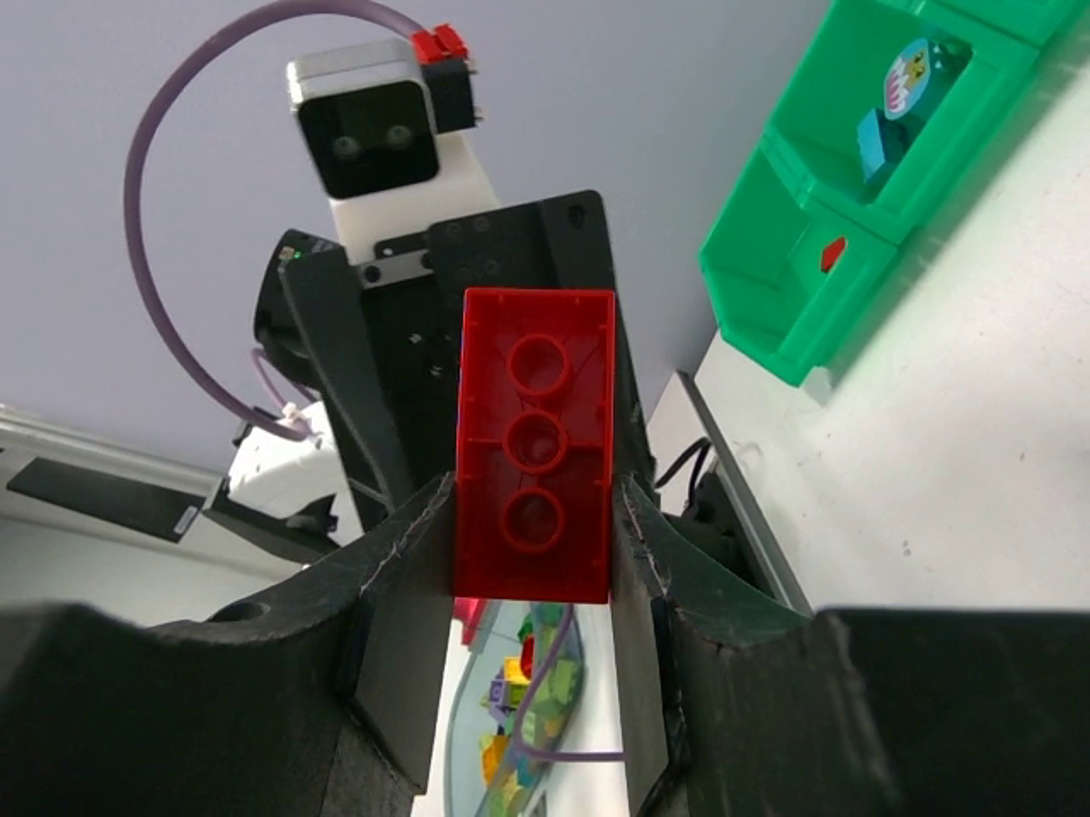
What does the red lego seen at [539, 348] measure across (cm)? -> 3.2cm.
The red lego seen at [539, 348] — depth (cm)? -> 14.2cm.
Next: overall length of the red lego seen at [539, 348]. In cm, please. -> 6.5cm.
